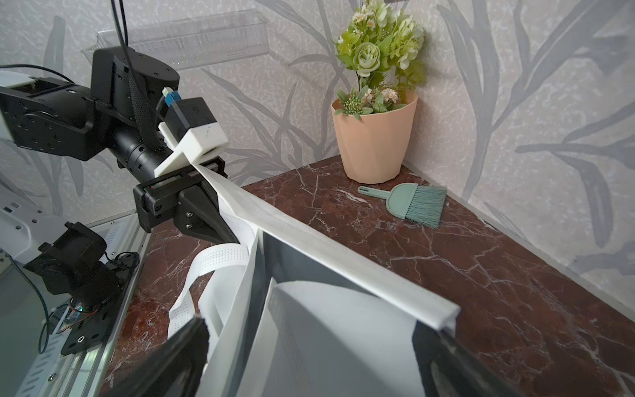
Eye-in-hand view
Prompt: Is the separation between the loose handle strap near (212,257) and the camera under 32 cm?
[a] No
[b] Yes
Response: [b]

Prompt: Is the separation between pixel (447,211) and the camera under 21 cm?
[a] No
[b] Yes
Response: [a]

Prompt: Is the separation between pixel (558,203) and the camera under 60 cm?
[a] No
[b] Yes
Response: [b]

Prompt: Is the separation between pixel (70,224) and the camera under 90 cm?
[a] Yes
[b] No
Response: [a]

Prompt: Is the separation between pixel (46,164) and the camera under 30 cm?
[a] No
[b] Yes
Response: [a]

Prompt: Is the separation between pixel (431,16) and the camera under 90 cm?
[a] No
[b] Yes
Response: [b]

